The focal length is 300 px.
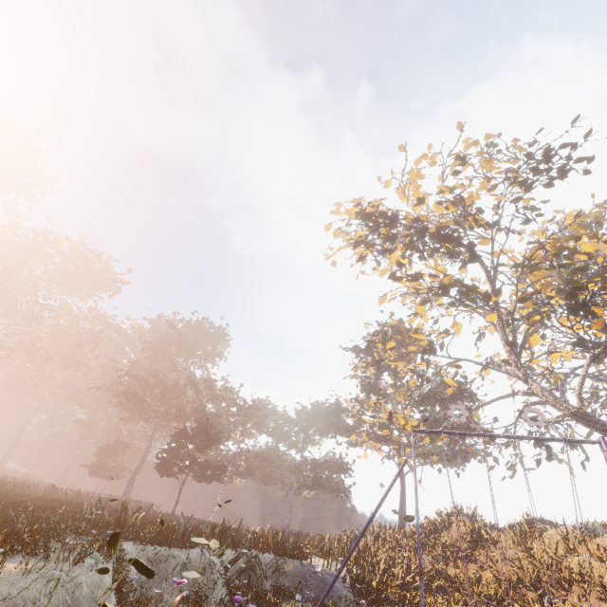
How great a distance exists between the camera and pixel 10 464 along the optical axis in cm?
6975

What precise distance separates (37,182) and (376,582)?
210 ft

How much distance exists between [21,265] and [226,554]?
5089 centimetres

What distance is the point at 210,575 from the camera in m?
10.1

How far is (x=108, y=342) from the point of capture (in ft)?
207

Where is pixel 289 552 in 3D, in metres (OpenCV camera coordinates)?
(-0.66, 11.93, 14.54)

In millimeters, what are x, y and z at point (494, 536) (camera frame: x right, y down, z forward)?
(12220, 14888, 19406)

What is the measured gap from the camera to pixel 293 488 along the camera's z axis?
146 feet

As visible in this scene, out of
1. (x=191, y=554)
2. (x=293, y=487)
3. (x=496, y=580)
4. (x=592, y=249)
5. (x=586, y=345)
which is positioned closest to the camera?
(x=191, y=554)

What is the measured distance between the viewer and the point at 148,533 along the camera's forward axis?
12.2 meters

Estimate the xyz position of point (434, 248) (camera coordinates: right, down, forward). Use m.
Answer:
(9.10, -3.78, 21.03)

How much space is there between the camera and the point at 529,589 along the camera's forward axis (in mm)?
14086

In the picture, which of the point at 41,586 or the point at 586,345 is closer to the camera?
the point at 41,586

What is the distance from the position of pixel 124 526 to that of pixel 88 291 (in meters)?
55.5

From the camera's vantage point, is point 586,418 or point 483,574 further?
point 586,418

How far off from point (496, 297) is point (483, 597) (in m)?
18.9

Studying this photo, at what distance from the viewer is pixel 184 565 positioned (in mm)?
10203

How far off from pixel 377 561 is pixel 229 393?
3535 centimetres

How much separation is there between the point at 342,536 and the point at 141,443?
5171cm

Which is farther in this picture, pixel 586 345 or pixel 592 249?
pixel 592 249

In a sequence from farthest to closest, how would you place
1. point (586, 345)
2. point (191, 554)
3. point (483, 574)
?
point (586, 345) → point (483, 574) → point (191, 554)

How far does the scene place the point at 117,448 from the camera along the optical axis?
44.7m

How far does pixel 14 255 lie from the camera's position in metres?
41.5
